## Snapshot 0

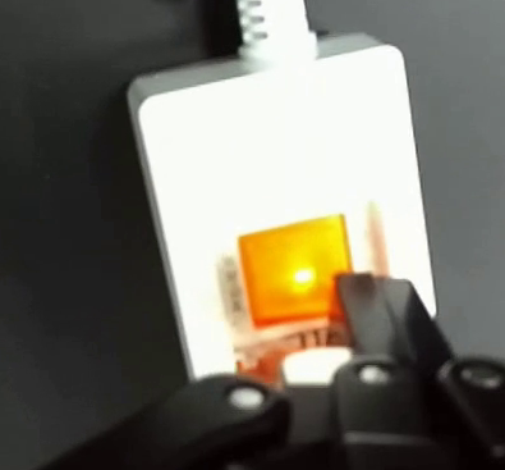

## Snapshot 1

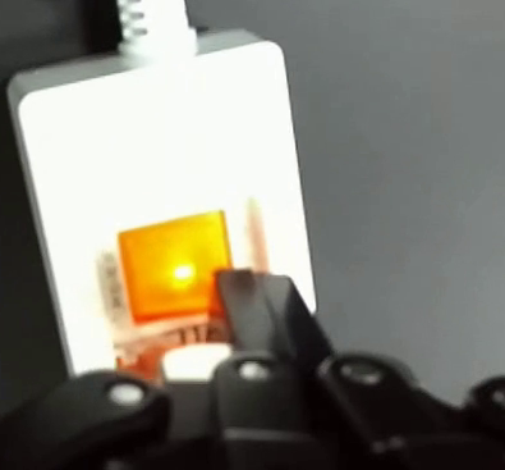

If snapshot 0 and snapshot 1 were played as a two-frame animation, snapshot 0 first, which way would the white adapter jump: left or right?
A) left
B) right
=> A)
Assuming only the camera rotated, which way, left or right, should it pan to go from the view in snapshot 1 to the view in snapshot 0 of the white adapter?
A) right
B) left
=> B)
